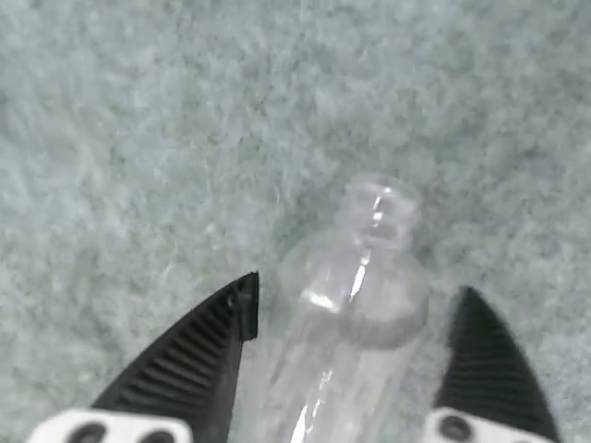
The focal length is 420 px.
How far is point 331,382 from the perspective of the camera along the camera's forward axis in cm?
14.7

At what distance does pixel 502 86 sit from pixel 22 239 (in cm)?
15.6

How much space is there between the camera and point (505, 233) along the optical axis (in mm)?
134

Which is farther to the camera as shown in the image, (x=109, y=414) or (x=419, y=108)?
(x=419, y=108)

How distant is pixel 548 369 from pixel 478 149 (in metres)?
0.090

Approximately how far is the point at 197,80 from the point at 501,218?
0.334 feet

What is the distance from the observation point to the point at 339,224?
0.443 ft

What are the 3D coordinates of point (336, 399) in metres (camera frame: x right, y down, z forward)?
(0.012, 0.064, 0.150)

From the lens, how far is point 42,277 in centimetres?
14.2

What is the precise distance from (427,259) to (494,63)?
0.062 metres

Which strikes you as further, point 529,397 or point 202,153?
point 202,153

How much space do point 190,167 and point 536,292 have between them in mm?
121

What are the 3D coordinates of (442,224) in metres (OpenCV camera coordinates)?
(0.045, 0.001, 0.133)

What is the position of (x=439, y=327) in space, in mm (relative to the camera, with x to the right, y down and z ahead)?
(48, 37, 148)

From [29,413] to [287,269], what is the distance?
12.3 cm

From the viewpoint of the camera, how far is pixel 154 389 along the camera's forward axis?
3.39 inches

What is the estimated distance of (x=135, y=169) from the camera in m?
0.129

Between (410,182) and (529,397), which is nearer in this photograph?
(529,397)

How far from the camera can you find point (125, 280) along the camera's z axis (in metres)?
0.143

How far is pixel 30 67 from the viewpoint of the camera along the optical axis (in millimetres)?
119

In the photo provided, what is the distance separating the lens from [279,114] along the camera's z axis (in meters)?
0.123
